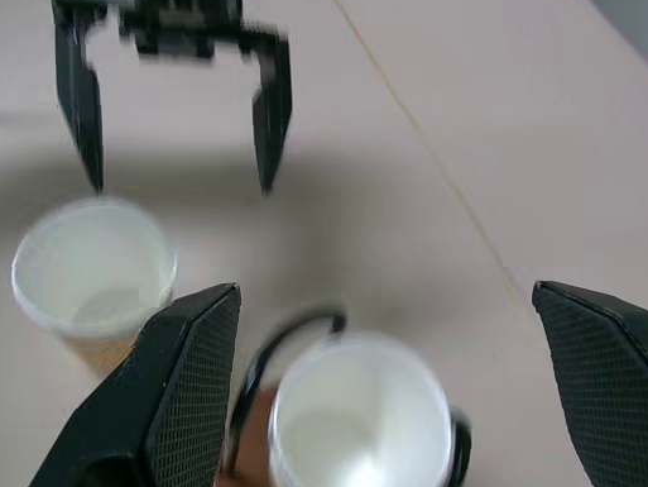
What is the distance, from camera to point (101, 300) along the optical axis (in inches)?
12.37

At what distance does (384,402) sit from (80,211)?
0.598 feet

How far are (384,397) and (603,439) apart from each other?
175 millimetres

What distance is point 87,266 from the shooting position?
288 millimetres

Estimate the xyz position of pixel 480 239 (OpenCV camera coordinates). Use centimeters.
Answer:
(13.3, -0.3, 41.9)

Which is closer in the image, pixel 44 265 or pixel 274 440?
pixel 274 440

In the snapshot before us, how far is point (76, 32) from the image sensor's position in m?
0.207

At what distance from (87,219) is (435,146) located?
31.8 cm

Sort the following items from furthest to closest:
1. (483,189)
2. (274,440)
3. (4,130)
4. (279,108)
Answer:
(483,189)
(4,130)
(279,108)
(274,440)

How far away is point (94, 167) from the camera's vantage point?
21.4cm

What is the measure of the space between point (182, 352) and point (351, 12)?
56.0 centimetres

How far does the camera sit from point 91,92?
209 mm

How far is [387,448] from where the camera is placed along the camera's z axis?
25.1cm

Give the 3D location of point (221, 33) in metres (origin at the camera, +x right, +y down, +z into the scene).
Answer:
(-0.047, -0.096, 0.228)

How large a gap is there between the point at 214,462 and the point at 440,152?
1.382 ft

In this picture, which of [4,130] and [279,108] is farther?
[4,130]

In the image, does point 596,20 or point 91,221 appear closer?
point 91,221

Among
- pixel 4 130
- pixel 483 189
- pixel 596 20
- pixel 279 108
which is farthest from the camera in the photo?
pixel 596 20

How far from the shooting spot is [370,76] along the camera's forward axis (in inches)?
19.74

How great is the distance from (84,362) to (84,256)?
62 mm

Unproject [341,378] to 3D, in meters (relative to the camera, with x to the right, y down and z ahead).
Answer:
(0.009, 0.066, 0.241)

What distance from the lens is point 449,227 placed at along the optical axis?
0.418m

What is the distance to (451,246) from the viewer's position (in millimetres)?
408
